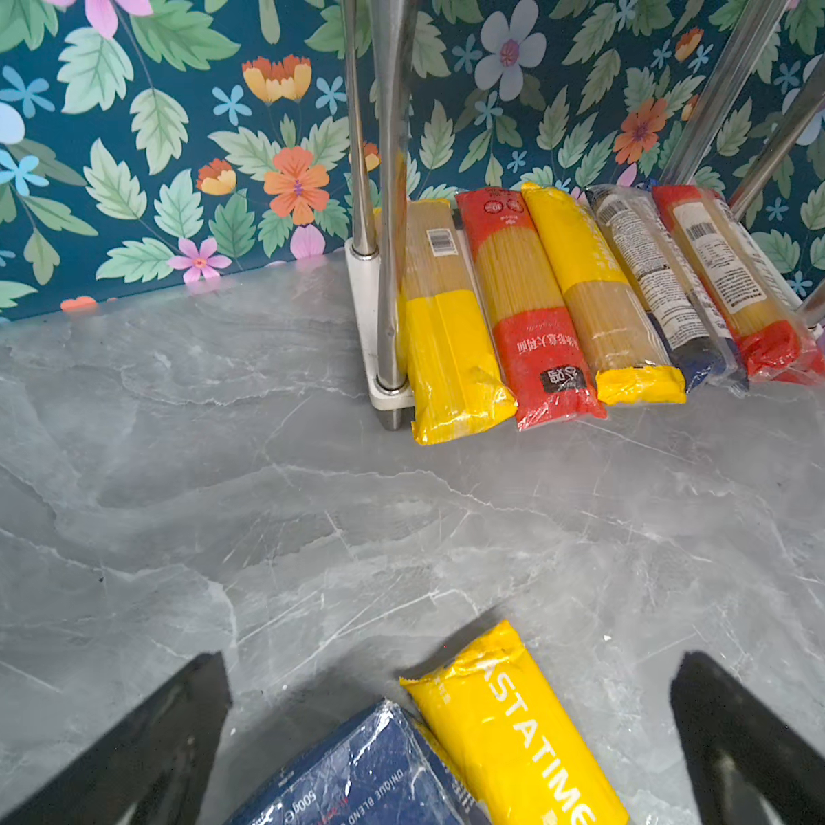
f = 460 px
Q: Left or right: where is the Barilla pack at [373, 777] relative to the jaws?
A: Left.
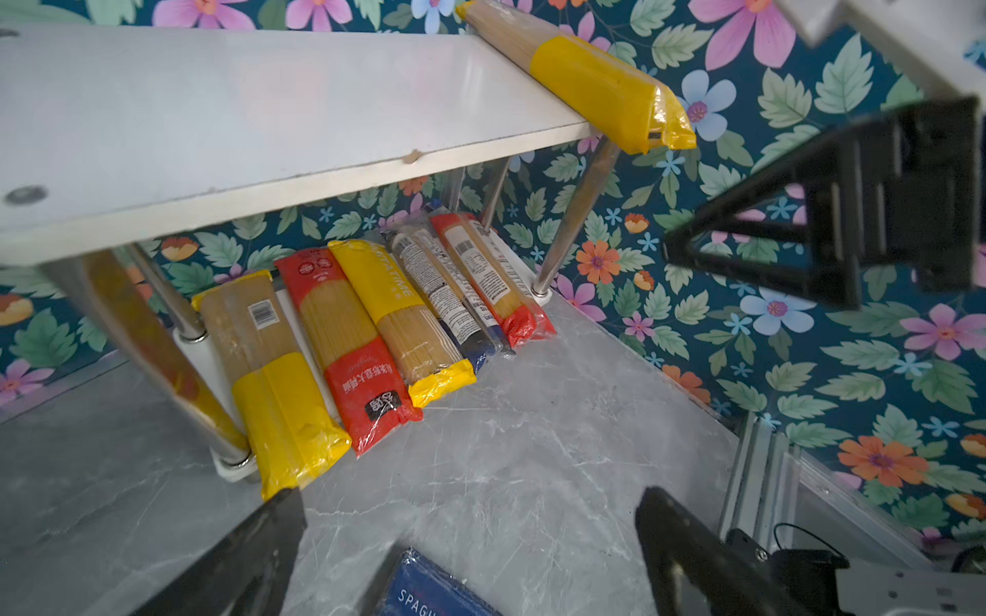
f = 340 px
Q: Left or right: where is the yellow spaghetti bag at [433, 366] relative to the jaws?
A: Left.
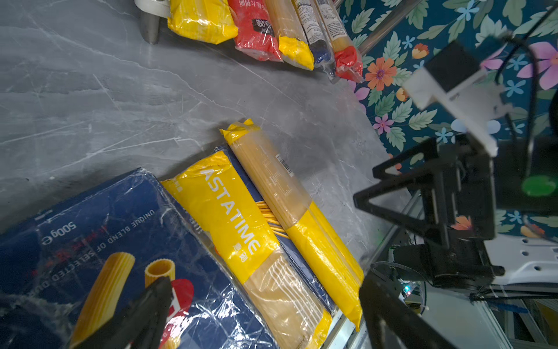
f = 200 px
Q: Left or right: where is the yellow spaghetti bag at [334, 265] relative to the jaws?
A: Right.
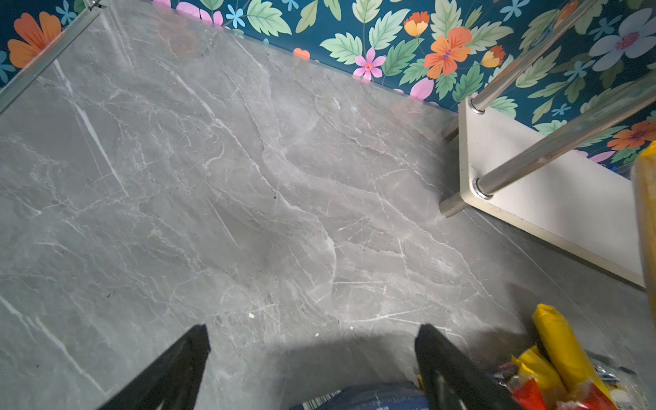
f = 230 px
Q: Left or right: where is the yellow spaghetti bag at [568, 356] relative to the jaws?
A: Right.
